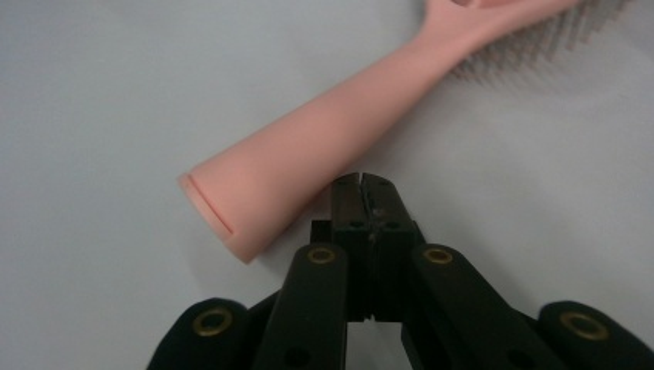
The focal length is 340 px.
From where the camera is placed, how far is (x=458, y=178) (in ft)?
0.385

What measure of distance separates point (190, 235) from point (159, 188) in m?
0.021

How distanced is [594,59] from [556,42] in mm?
16

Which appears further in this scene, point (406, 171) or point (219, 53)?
point (219, 53)

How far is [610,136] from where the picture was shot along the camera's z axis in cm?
12.3

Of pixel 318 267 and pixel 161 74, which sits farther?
pixel 161 74

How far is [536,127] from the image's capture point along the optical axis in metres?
0.125

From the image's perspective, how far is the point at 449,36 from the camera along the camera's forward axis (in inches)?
4.46

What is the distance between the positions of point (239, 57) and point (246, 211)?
75 mm

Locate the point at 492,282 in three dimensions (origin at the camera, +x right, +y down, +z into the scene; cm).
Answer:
(5.2, 3.1, 10.5)

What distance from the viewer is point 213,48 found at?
0.140 meters

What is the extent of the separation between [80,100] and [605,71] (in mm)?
209

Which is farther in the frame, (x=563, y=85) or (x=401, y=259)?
(x=563, y=85)

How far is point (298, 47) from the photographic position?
139mm

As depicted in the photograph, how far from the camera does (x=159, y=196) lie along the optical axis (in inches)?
4.58

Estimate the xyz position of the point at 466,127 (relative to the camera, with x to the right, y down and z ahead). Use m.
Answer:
(0.052, -0.021, 0.125)

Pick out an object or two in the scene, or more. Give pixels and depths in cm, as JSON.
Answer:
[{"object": "brush handle", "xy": [309, 165], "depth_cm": 10.2}]

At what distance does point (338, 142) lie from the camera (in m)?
0.105
